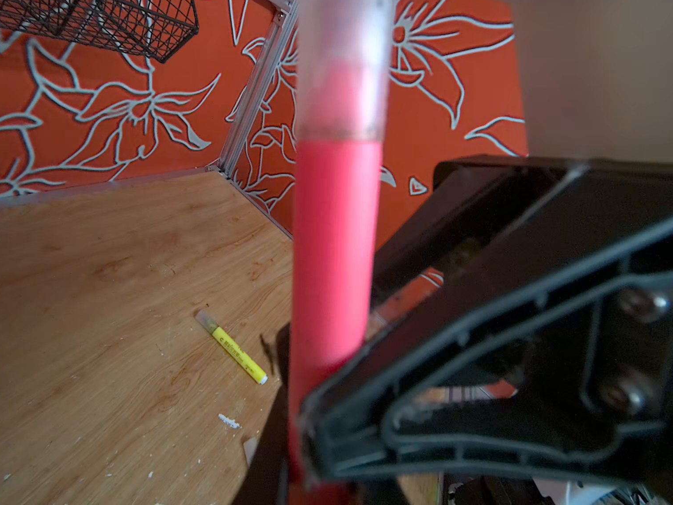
With a reach of 20 cm from the fingertips, would the gripper be unable to touch the yellow pen at pixel (x=204, y=319) without moving the arm?
yes
Looking at this image, is the pink pen at pixel (x=337, y=56) placed to the right or the left of the yellow pen at pixel (x=204, y=319)?
right
Relative to the photo, should the pink pen at pixel (x=337, y=56) be pushed down or up so it arrives at the yellow pen at pixel (x=204, y=319)?
down
If someone dragged the yellow pen at pixel (x=204, y=319) to the pink pen at pixel (x=337, y=56), would that drag bring the object closer to the camera or farther from it?
closer
